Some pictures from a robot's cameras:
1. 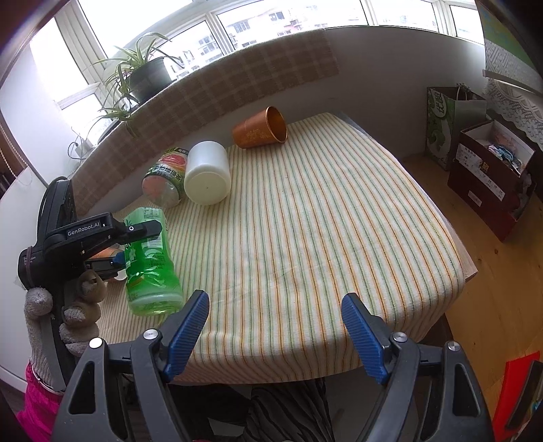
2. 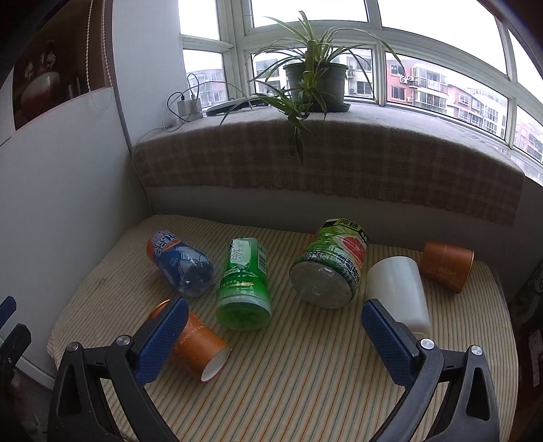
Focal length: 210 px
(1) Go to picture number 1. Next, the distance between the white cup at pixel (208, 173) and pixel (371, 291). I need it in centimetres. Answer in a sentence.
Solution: The actual distance between the white cup at pixel (208, 173) and pixel (371, 291) is close to 24.1 centimetres.
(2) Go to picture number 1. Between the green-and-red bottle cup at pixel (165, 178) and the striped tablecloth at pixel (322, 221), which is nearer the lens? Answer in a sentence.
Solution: Depth-wise, of the striped tablecloth at pixel (322, 221) and the green-and-red bottle cup at pixel (165, 178), the nearer is the striped tablecloth.
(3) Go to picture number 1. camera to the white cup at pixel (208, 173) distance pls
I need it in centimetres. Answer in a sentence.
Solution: Along the camera's viewing axis, the white cup at pixel (208, 173) is 26.6 centimetres out.
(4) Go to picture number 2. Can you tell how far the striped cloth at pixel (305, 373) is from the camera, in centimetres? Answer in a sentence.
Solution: The camera is separated from the striped cloth at pixel (305, 373) by 19.0 centimetres.
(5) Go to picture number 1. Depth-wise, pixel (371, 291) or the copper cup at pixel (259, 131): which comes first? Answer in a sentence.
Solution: Between pixel (371, 291) and the copper cup at pixel (259, 131), the one closer to the camera is pixel (371, 291).
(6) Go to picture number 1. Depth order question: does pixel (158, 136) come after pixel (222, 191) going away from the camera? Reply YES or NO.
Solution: YES
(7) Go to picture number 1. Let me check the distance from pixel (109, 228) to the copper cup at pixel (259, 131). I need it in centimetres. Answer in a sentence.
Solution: Taking depth into account, pixel (109, 228) and the copper cup at pixel (259, 131) are 27.9 centimetres apart.
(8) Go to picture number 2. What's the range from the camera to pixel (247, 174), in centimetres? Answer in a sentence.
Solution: Pixel (247, 174) sits 38.8 centimetres from the camera.
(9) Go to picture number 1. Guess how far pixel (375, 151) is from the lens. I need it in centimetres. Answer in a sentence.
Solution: Pixel (375, 151) lies at roughly 25.7 centimetres from the camera.
